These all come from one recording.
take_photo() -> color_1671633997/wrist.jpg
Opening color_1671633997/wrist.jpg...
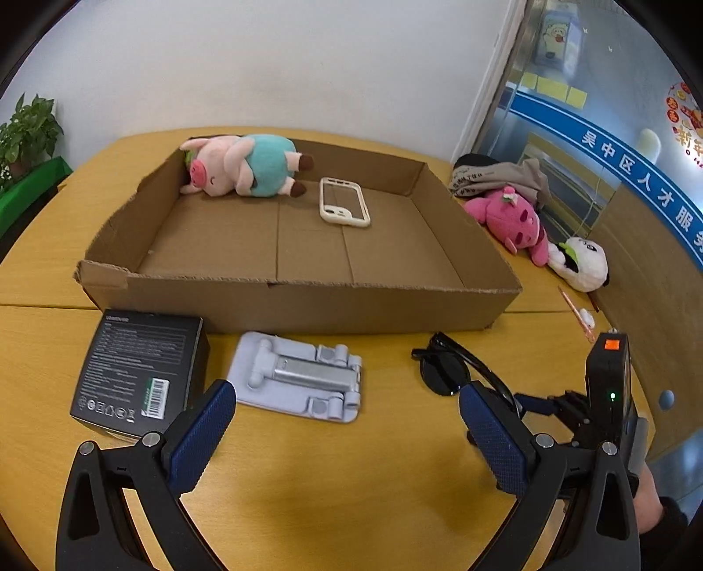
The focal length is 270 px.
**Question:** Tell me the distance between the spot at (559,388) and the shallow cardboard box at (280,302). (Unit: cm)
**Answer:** 38.1

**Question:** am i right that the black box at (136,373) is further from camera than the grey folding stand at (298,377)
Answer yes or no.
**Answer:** No

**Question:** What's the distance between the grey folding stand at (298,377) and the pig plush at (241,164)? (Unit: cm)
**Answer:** 30.2

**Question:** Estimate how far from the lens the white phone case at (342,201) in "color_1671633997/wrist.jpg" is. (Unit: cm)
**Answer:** 43.1

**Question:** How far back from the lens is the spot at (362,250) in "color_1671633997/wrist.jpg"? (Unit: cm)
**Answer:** 35.7

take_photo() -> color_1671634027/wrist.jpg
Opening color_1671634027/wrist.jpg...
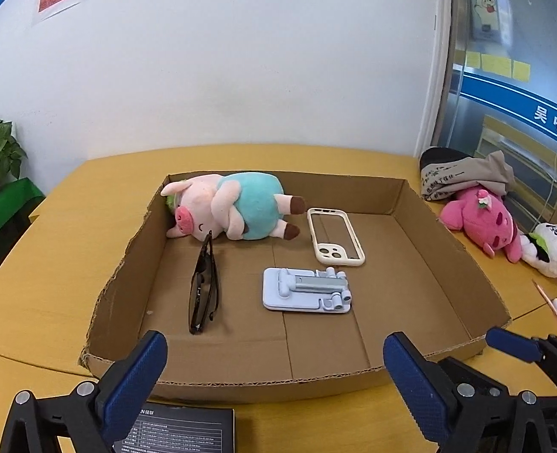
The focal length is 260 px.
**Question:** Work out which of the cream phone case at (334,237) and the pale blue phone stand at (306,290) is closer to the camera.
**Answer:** pale blue phone stand

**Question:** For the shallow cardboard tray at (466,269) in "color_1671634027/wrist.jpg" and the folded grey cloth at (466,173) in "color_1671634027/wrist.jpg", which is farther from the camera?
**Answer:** folded grey cloth

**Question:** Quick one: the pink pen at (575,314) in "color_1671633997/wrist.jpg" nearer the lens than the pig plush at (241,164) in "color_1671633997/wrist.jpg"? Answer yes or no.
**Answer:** No

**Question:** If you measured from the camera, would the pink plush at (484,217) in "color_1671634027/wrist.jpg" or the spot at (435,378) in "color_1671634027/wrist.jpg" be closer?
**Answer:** spot at (435,378) in "color_1671634027/wrist.jpg"

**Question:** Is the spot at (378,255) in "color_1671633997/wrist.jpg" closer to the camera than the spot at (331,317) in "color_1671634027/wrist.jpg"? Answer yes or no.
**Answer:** No

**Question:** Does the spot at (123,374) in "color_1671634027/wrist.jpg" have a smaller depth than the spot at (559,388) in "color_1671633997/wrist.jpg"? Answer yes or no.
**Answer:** Yes

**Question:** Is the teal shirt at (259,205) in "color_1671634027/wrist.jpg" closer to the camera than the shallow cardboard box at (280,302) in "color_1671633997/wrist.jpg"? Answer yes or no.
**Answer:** No

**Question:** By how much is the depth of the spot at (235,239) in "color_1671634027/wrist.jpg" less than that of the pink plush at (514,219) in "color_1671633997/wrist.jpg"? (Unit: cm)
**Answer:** 8.0

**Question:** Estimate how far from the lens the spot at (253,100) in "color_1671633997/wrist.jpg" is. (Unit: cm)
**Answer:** 66.0

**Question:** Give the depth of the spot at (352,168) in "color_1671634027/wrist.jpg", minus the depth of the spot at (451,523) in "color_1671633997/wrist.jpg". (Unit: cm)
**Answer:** 60.3

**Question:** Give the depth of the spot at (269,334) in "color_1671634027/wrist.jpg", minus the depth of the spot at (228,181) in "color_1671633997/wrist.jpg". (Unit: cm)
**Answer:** -6.8

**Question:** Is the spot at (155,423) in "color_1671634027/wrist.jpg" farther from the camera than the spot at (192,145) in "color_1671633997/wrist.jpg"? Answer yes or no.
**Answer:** No

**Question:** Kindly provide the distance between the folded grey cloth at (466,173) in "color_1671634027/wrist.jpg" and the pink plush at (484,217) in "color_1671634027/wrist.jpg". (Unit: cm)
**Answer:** 16.8

